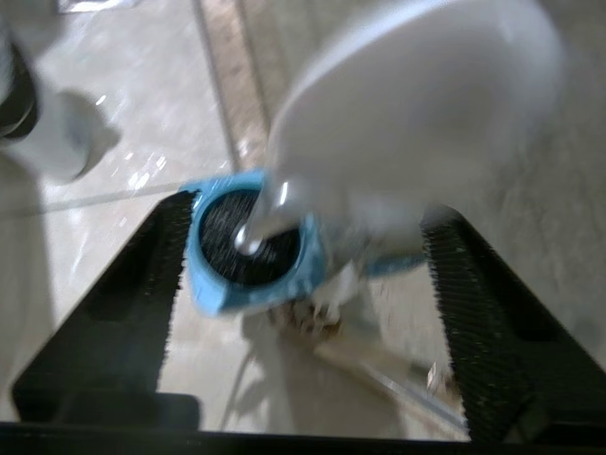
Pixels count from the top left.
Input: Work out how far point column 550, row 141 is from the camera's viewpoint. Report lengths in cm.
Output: Estimated at 58.8 centimeters.
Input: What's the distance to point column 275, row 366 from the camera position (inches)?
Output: I'd say 18.6 inches.
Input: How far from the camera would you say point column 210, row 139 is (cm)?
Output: That's 49.1 centimeters.
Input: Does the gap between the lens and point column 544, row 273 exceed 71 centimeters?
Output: No
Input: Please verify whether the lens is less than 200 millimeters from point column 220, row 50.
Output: No
